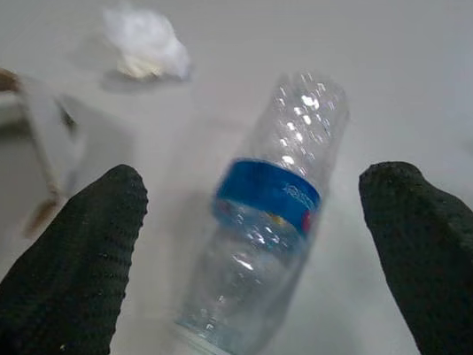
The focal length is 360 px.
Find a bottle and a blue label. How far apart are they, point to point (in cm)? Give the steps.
Bottle: at (266, 204), depth ≈ 17.0 cm
Blue label: at (258, 184), depth ≈ 17.5 cm
Offset across the image ≈ 0.9 cm
Depth offset = 17.5 − 17.0 = 0.5 cm
Total distance = √(offset across the image² + depth offset²) = √(0.9² + 0.5²) = 1.0 cm
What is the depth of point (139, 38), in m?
0.266
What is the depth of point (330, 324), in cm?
18.4
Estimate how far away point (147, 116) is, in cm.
27.1
